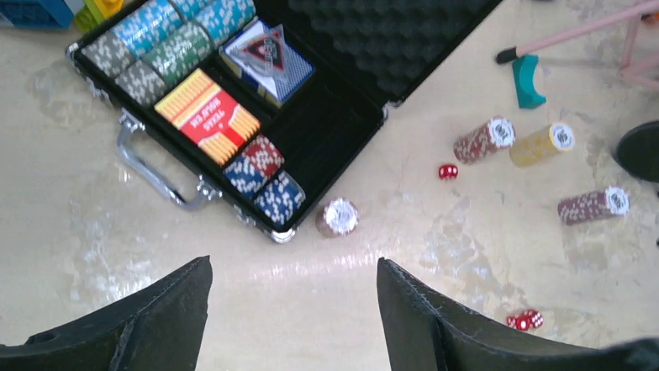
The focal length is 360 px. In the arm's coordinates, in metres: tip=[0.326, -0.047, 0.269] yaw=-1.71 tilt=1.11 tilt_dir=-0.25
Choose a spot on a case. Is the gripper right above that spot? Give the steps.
Case: at (375, 44)
Going straight down, the gripper lands at: (253, 285)
Offset right in the image ~ 0.114 m
Offset up in the image ~ 0.253 m
Image right, in the arm's axes = (cos(yaw), sin(yaw)) = (cos(-1.71), sin(-1.71)) = (-0.139, -0.990)
Image up, in the arm's axes = (-sin(yaw), cos(yaw)) = (0.990, -0.139)
Move = offset right * image right + offset up * image up = 0.114 * (-0.139, -0.990) + 0.253 * (0.990, -0.139) = (0.235, -0.148) m
Target = tip + move = (0.326, -0.047) + (0.235, -0.148) = (0.561, -0.195) m
Length of the move = sqrt(0.235**2 + (-0.148)**2) = 0.278 m
Lined up (within 0.02 m)? 0.278 >= 0.02, so no
